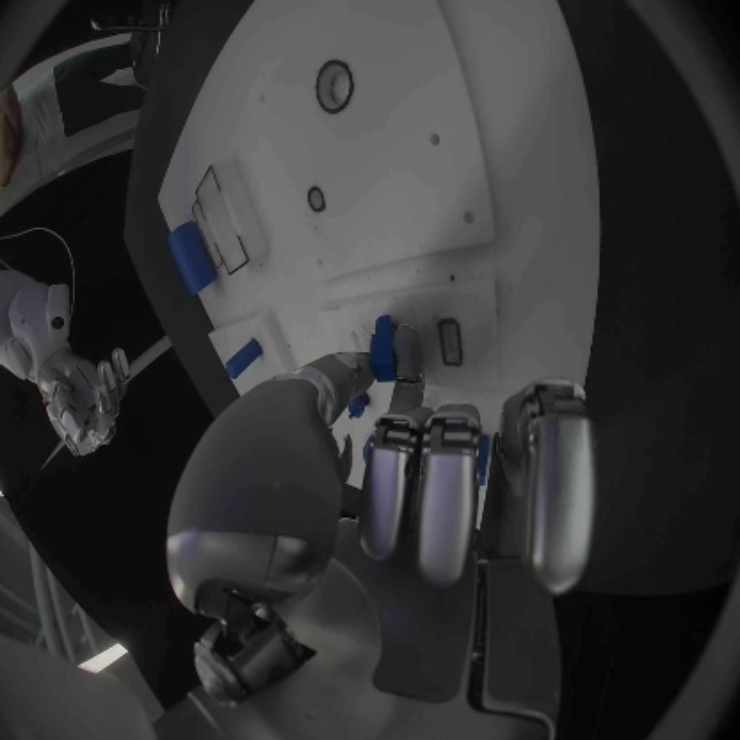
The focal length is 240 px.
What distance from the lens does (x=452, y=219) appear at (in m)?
0.098

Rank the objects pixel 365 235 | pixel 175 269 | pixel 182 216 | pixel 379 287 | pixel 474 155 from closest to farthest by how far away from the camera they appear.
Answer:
pixel 474 155, pixel 365 235, pixel 379 287, pixel 182 216, pixel 175 269

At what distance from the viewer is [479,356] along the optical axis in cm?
12.3

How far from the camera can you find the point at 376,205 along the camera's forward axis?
0.111 m

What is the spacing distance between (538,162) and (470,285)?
56mm

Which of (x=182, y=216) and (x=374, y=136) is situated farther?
(x=182, y=216)

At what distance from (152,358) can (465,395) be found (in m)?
1.472

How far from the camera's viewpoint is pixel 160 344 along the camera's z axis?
102.3 centimetres

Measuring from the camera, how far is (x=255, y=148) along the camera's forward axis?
12.8cm

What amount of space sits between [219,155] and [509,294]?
0.718ft

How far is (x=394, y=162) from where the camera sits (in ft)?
0.315

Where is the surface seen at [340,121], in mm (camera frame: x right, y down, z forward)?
(-12, -98, 95)

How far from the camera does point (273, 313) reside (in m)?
0.209

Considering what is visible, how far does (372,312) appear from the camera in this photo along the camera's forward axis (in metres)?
0.145

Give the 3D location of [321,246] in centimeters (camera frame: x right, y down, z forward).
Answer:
(-2.9, -6.1, 13.9)

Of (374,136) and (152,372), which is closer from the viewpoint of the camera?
(374,136)

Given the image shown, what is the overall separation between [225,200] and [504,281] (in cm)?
18.6

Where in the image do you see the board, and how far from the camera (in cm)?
[383, 134], 9.1 cm
